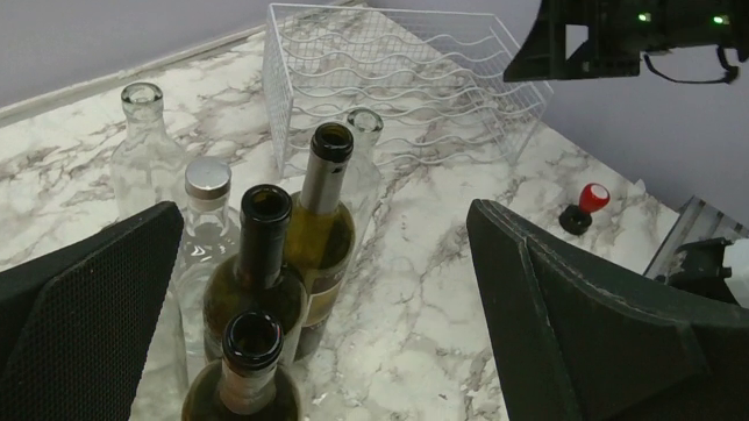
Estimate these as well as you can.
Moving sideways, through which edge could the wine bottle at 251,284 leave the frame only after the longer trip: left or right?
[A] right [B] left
A

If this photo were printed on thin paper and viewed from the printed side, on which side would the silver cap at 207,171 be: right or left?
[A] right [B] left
B

